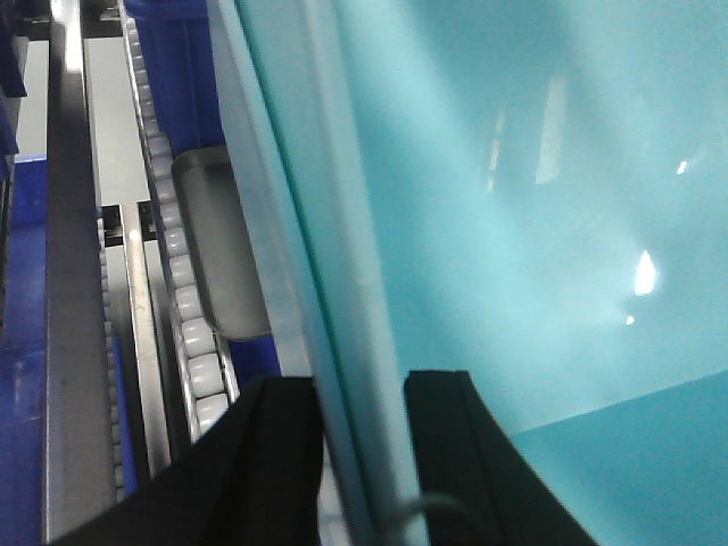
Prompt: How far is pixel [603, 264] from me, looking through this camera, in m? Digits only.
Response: 0.225

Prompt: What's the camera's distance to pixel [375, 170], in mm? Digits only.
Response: 227

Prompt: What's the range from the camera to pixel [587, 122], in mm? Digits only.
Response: 225

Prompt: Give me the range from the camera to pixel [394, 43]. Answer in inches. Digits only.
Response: 8.8

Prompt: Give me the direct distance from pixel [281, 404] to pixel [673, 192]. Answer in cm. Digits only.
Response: 20.2

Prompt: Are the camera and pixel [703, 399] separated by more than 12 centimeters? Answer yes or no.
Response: yes

